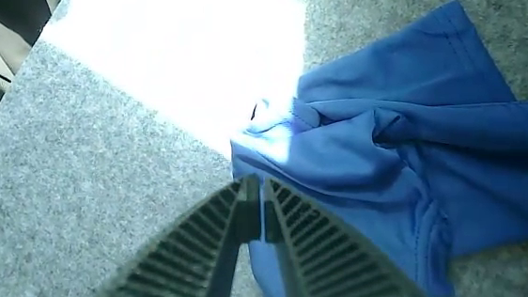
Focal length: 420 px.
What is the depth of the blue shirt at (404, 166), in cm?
27.9
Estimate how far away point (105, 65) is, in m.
0.351
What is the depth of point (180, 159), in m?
0.326
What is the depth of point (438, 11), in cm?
29.5
